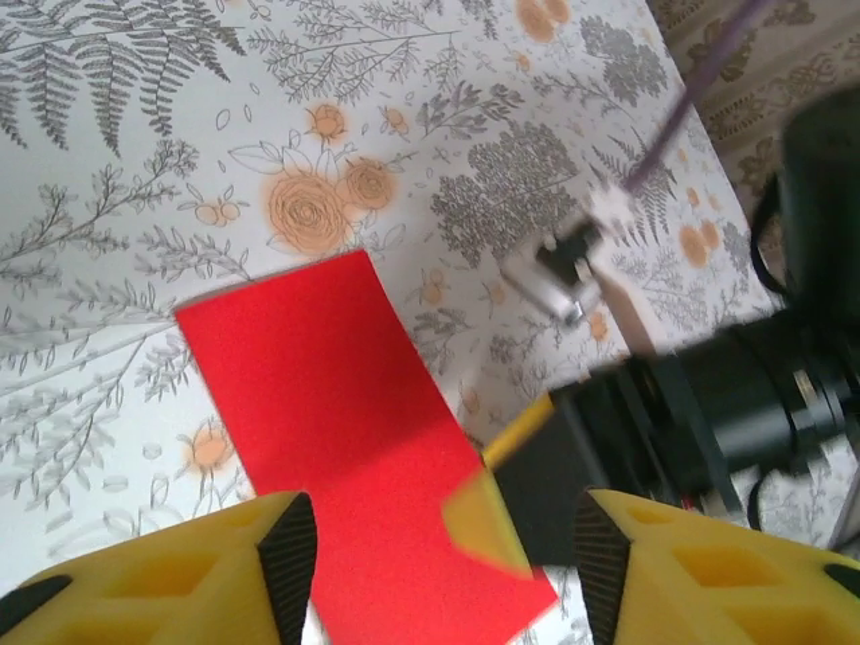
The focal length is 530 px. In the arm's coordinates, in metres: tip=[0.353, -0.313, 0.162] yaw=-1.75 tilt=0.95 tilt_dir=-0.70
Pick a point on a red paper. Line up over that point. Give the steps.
Red paper: pixel (336, 413)
Spot straight below the gripper: (235, 511)
Gap right in the picture ≈ 0.040 m
Gap up in the picture ≈ 0.042 m
Picture right, in the arm's axes = (cos(yaw), sin(yaw)) = (cos(-1.75), sin(-1.75)) = (-0.178, -0.984)
Picture up, in the arm's axes = (-sin(yaw), cos(yaw)) = (0.984, -0.178)
Move = gap right · picture right + gap up · picture up = 0.040 · (-0.178, -0.984) + 0.042 · (0.984, -0.178) = (0.034, -0.047) m
Goal = tip + move = (0.353, -0.313) + (0.034, -0.047) = (0.387, -0.360) m
Distance to move = √(0.034² + (-0.047)²) = 0.058 m
Lined up already (within 0.02 m)? 0.058 ≥ 0.02, so no
